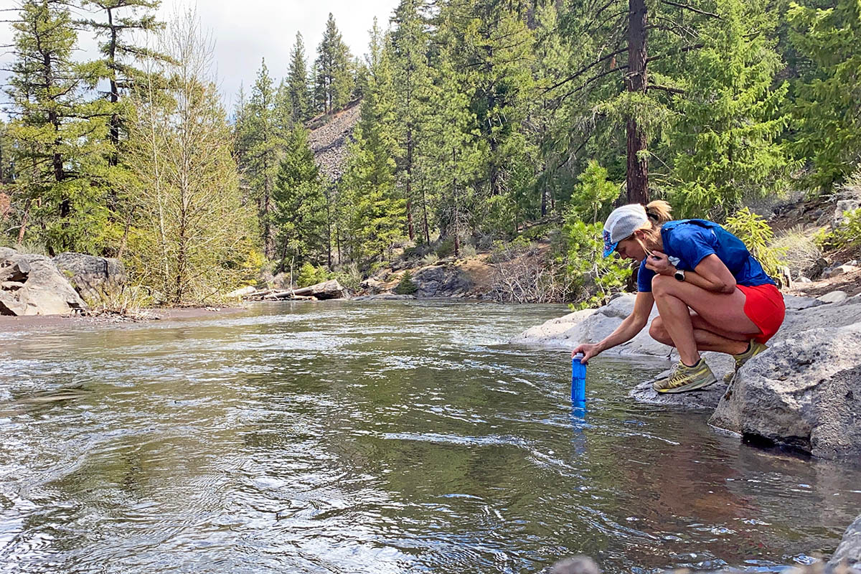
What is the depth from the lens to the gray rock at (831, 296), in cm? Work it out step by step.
Edge pixels: (817, 300), (847, 294)
Real size across the view ≈ 35.8 cm
Size in the image = √((847 − 817)² + (300 − 294)²) = 31 px
Focal length ≈ 620 px
Depth = focal length × real size ÷ size in the image = 620 × 35.8 ÷ 31 = 716.0 cm
